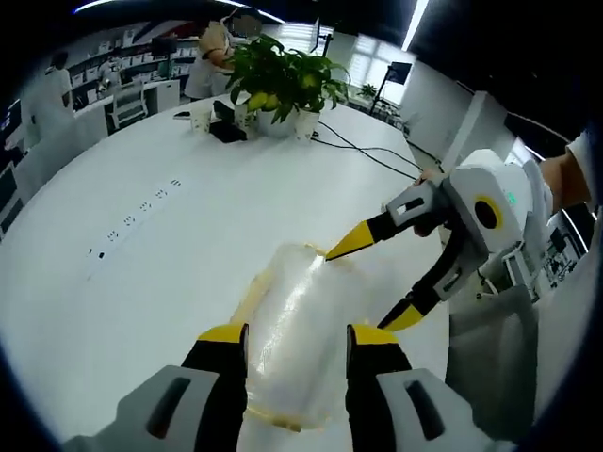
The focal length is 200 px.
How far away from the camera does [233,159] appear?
0.436 meters

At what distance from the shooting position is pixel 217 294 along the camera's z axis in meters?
0.226

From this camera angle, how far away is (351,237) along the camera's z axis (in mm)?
168

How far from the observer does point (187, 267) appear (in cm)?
23.6

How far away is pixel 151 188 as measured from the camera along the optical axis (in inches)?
12.40

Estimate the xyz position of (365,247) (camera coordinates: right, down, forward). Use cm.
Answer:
(5.7, 1.2, 16.5)

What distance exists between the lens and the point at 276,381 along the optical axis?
0.565ft

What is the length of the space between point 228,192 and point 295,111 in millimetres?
327

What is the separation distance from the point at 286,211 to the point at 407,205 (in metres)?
0.233

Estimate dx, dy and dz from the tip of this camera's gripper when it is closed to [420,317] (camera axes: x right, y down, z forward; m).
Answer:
(0.113, 0.026, 0.019)

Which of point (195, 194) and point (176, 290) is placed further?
point (195, 194)

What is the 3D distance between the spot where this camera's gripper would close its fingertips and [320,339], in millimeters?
126

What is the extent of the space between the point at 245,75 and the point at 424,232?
54.8 cm

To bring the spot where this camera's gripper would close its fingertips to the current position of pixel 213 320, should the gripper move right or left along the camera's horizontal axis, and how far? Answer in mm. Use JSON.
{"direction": "left", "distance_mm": 97}

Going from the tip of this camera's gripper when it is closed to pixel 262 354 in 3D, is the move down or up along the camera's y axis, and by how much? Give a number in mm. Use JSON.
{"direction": "down", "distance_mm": 85}

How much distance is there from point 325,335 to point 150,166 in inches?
19.84

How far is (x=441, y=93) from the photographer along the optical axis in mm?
3125

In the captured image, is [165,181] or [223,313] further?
[165,181]

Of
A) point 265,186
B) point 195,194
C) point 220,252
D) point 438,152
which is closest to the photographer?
point 220,252

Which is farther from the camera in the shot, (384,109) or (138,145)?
(384,109)

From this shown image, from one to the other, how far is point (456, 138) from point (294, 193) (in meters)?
5.565

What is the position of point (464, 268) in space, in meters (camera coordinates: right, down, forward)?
(0.148, 0.031, 0.129)

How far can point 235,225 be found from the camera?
305 mm

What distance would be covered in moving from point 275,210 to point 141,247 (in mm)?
237

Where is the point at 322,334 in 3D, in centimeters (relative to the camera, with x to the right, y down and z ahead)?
(3.0, 12.5, 22.3)

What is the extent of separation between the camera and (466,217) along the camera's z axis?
0.120 metres

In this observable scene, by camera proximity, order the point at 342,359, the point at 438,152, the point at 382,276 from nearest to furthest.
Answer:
1. the point at 342,359
2. the point at 382,276
3. the point at 438,152
